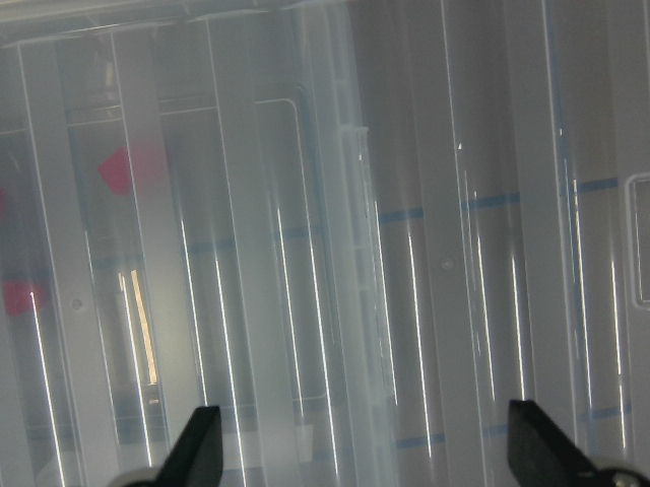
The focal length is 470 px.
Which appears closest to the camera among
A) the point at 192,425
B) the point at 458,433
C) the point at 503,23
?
the point at 192,425

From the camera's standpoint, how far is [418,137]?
302 millimetres

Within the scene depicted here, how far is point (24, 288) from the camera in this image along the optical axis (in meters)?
0.32

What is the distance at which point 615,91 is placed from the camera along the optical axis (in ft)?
0.98

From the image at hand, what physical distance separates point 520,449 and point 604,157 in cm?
23.4

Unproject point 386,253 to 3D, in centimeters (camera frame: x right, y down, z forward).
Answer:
(3.6, 0.8, 30.9)

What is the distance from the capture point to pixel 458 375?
12.43 inches

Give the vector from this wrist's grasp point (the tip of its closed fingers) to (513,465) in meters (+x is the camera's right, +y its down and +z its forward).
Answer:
(0.045, 0.009, -0.016)

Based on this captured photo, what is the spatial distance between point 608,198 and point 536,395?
0.14m

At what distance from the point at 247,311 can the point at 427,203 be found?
0.457 feet

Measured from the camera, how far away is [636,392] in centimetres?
31.5

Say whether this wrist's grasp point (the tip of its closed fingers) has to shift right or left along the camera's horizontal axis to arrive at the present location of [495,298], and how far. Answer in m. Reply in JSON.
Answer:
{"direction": "right", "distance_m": 0.098}

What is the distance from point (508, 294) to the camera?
1.019 ft

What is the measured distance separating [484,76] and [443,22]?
0.04 meters

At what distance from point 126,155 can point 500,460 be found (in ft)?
1.06

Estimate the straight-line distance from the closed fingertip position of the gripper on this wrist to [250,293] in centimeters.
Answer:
16.9

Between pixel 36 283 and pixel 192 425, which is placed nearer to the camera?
pixel 192 425

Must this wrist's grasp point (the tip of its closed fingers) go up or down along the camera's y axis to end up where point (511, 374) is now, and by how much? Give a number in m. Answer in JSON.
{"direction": "down", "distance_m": 0.031}

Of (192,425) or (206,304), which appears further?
(206,304)

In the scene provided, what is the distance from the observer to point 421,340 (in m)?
0.31

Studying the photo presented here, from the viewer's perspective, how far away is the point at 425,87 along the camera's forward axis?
299mm

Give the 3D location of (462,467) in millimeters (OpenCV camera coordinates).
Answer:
(90, 156, 321)

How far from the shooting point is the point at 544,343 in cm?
31.3

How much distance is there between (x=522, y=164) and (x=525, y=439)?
0.21 metres

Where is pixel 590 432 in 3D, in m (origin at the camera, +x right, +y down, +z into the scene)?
(0.177, 0.131, 0.318)

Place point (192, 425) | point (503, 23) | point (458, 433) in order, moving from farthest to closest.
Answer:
1. point (458, 433)
2. point (503, 23)
3. point (192, 425)

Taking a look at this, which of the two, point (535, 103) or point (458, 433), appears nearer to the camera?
point (535, 103)
